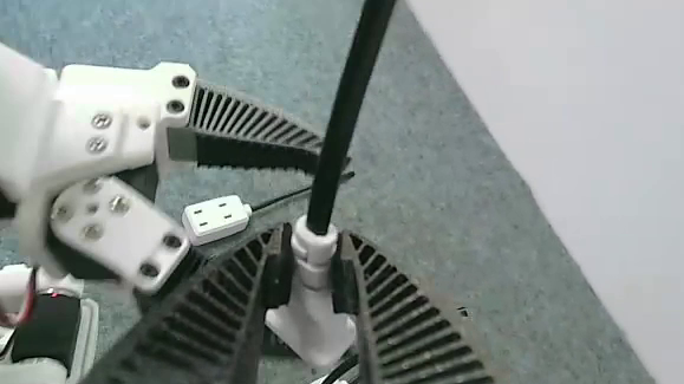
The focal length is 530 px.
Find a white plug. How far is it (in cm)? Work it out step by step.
Position in the image: (215, 219)
Edges: (212, 200), (222, 238)
Apparent span = sqrt((222 - 212)**2 + (238 - 200)**2) = 39 px
Real span ~ 3.3 cm
Depth = focal length * real span / apparent span = 530 * 3.3 / 39 = 44.8 cm
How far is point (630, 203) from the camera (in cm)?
53.9
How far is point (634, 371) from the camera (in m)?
0.52
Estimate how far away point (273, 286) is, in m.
0.11
